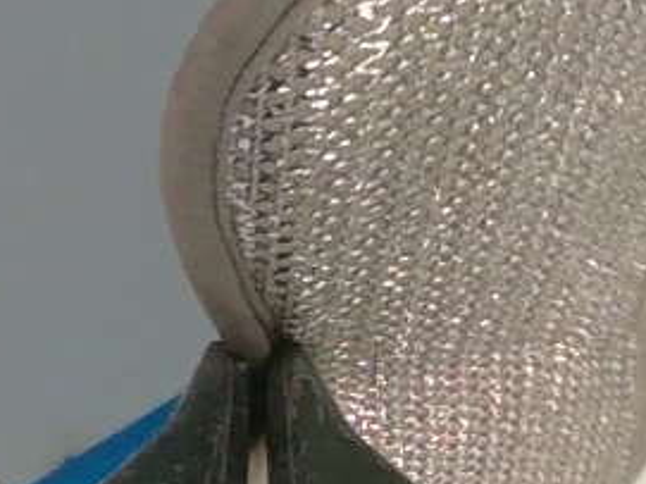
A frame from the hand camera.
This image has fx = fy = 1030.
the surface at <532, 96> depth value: 12 centimetres
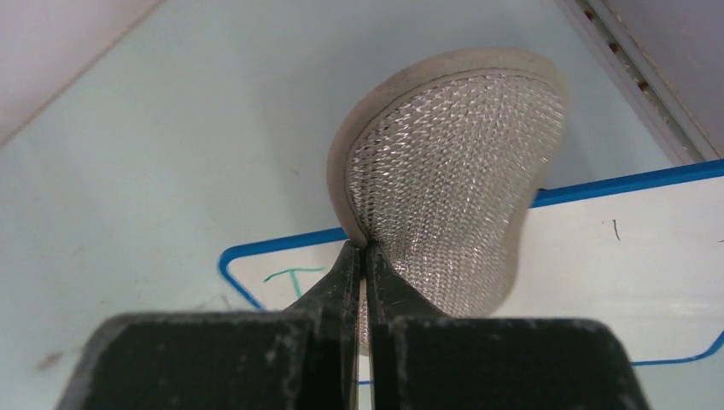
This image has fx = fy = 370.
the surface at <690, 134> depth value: 34 centimetres
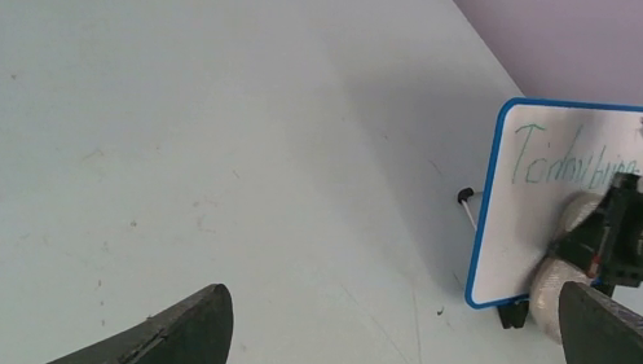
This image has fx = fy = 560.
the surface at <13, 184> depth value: 46 centimetres
